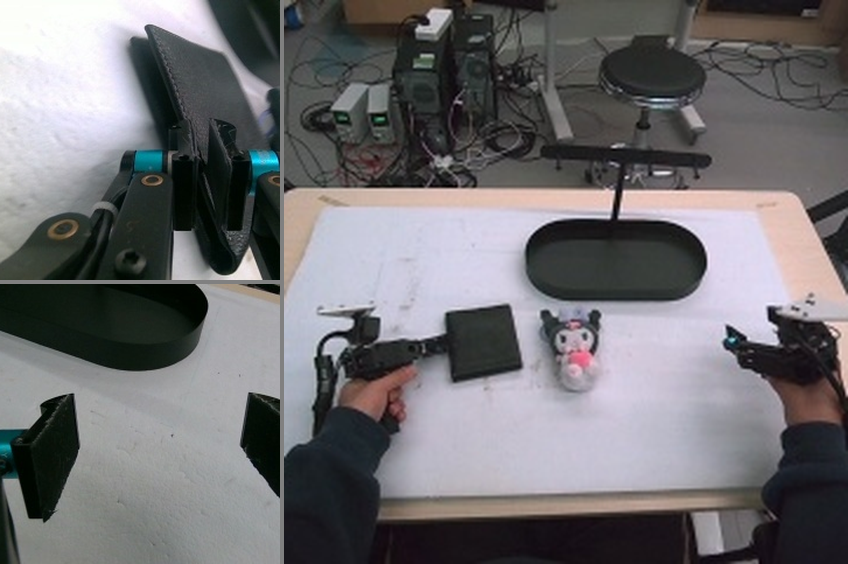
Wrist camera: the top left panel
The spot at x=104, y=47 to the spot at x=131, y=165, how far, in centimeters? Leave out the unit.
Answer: 5.7
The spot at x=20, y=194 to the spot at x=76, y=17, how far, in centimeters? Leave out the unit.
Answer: 7.1
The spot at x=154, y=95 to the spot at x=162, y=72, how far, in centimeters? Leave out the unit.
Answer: 1.0
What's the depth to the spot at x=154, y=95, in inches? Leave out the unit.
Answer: 4.5
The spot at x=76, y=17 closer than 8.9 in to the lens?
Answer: yes
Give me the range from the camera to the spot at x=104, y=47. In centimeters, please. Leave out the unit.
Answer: 11.0
